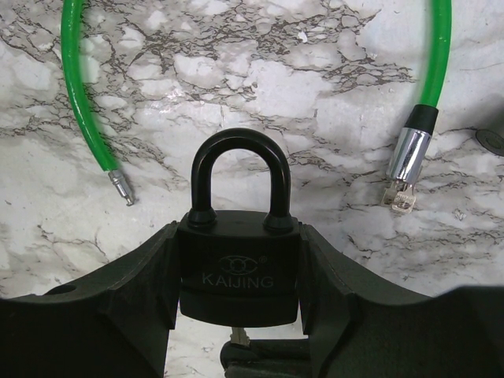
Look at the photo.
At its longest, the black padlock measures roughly 0.086 m.
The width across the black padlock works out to 0.051 m.
